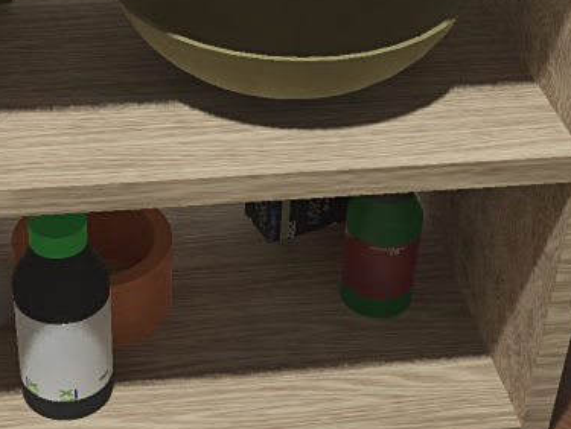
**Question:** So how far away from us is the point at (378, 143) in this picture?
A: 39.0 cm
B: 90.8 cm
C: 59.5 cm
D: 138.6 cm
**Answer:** C: 59.5 cm

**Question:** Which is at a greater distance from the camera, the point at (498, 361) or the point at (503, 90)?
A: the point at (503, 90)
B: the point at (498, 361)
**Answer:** B: the point at (498, 361)

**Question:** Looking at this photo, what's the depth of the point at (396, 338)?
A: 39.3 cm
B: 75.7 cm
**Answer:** B: 75.7 cm

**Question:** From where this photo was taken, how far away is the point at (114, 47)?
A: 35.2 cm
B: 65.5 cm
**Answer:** B: 65.5 cm

